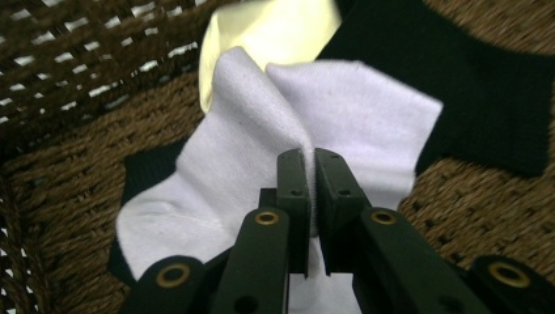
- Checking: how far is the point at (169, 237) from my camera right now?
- 124 millimeters
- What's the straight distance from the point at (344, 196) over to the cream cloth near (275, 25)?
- 121 millimeters
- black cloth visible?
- yes
